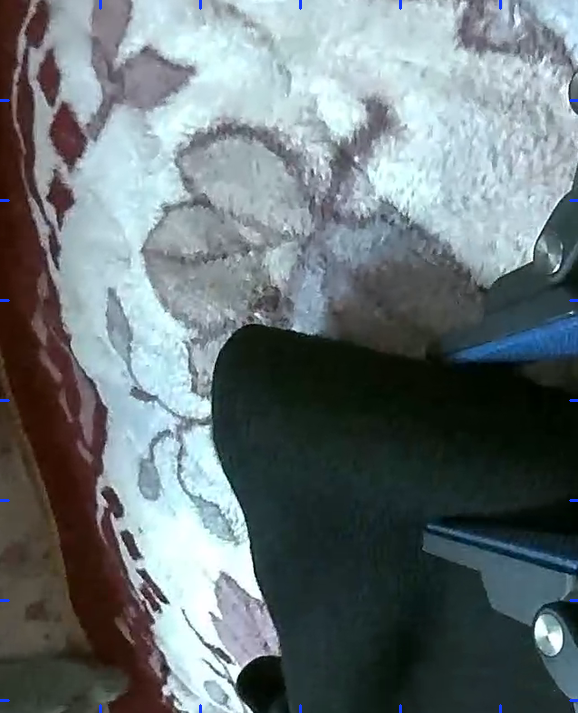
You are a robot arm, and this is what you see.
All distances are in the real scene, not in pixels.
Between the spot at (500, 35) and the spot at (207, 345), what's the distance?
13.3 cm

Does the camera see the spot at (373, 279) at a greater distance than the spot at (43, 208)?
no

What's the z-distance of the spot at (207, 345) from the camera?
19.0 cm

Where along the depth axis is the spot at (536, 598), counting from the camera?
7.6 cm

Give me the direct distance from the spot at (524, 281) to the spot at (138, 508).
26.6 cm

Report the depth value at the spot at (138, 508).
30.1 cm

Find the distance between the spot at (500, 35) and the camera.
10.0 cm

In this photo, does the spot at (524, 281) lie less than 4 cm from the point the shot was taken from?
no

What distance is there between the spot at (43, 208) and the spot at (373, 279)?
17.7 cm

